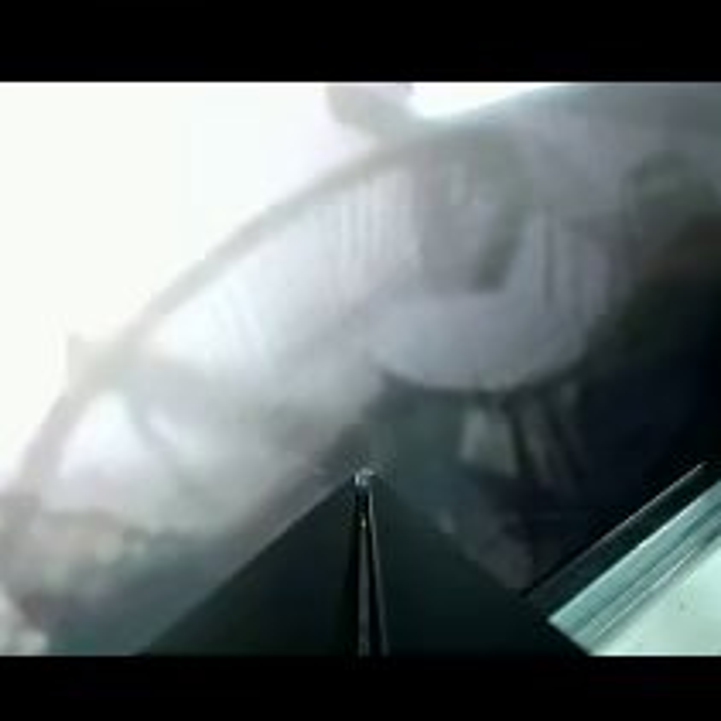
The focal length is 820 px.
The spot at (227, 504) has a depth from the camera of four hundred fifty-two millimetres.
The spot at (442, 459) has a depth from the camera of five hundred forty-one millimetres.
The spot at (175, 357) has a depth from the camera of four hundred fifty-one millimetres.
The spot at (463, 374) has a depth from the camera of five hundred fifty-nine millimetres.
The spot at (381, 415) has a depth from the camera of five hundred eighteen millimetres.
